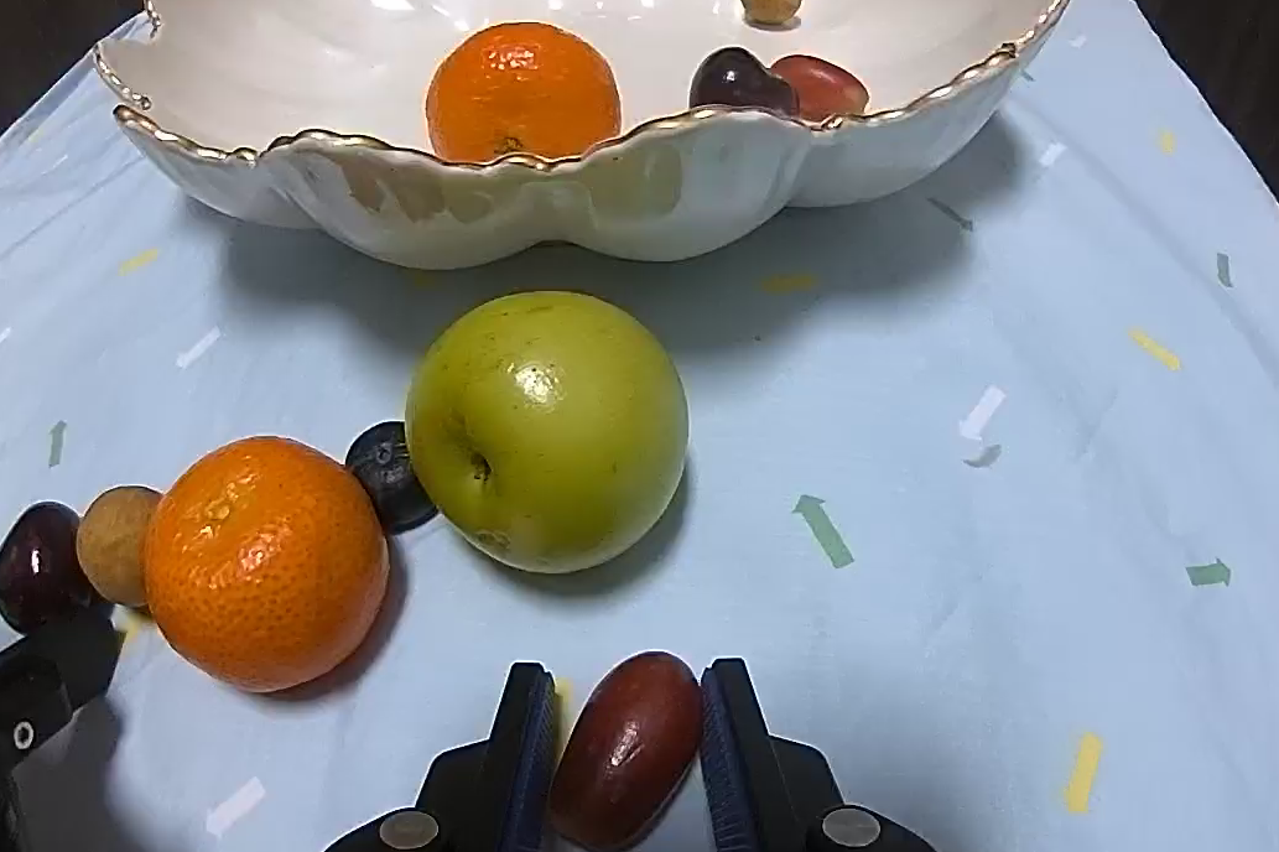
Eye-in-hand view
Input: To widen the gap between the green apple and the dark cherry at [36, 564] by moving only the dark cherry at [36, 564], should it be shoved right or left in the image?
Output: Left
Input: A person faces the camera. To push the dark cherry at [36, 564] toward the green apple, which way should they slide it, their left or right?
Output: Left
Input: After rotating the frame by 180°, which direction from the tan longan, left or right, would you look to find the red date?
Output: Left
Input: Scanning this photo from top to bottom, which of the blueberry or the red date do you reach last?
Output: The red date
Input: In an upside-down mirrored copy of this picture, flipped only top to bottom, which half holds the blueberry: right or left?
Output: Left
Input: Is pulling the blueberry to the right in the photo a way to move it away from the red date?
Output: No
